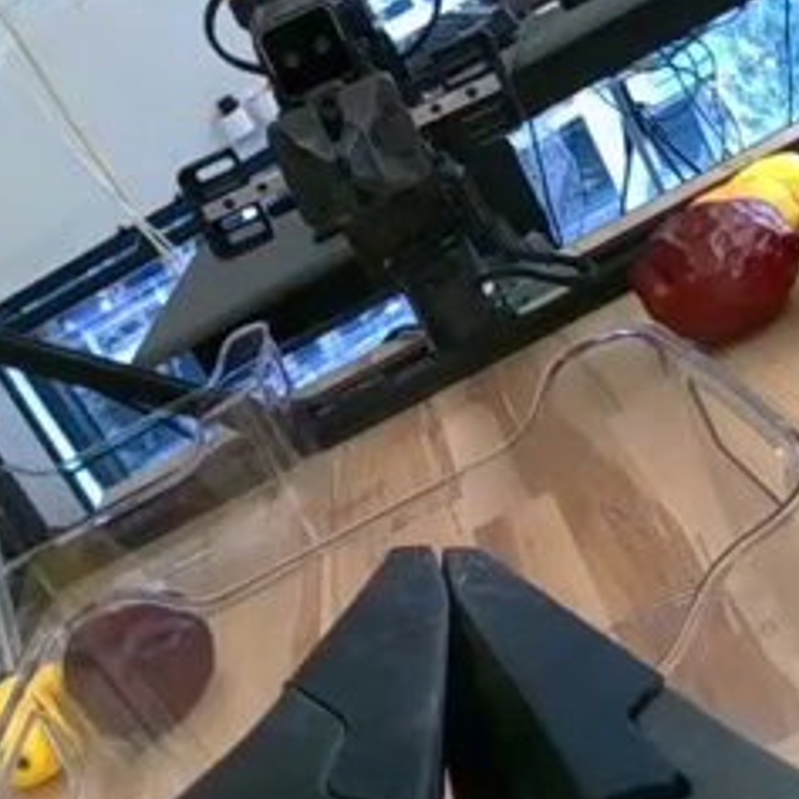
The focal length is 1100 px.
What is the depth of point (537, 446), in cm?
60.3
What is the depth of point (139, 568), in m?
0.763
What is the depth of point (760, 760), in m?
0.065
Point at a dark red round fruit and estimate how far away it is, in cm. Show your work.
Position in the image: (139, 659)
Opposite edges: (65, 669), (210, 669)
Size in pixels = 210 − 65 = 145 px
True size ≈ 7.0 cm
Depth = focal length × true size / size in pixels = 1100 × 7.0 / 145 = 53.1 cm
